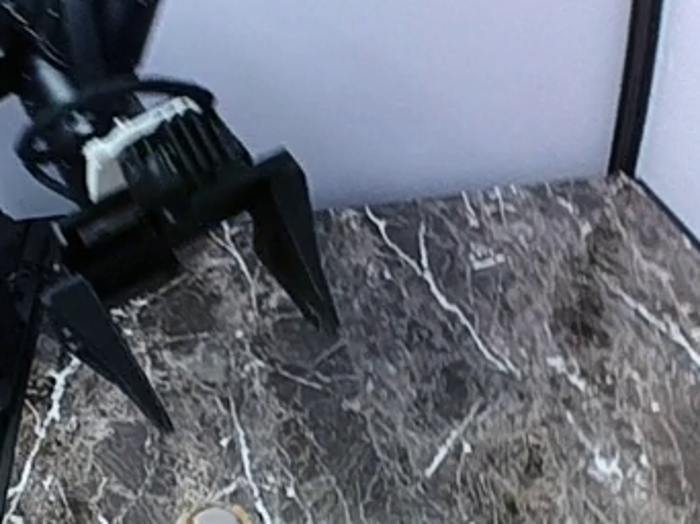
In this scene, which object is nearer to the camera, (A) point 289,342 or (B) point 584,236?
(A) point 289,342

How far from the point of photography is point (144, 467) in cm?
50.8

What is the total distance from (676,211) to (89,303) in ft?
2.46

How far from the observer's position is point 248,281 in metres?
0.69

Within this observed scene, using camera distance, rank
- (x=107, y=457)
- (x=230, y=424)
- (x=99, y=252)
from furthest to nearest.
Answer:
(x=230, y=424)
(x=107, y=457)
(x=99, y=252)

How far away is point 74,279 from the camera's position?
274mm

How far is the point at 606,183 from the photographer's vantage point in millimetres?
838

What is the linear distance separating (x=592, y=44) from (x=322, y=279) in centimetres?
64.2

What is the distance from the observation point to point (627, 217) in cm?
77.9

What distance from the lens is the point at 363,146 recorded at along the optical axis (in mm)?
806

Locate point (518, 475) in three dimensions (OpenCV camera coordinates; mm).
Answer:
(131, 160, 508)

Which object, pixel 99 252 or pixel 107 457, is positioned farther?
pixel 107 457

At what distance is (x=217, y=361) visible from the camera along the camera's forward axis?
1.973 ft

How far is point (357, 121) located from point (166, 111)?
1.863ft

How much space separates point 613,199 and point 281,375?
0.47 meters

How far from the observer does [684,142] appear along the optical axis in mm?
776

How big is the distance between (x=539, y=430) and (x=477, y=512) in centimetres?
9.5

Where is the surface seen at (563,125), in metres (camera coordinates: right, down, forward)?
(0.277, -0.168, 0.862)

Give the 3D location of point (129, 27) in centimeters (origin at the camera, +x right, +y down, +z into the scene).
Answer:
(-9.7, -10.6, 29.1)

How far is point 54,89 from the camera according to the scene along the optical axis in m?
0.31

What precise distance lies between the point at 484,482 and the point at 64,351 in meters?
0.39

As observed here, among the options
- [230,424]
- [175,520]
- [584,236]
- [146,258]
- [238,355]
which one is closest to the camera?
[146,258]

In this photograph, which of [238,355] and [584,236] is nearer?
[238,355]
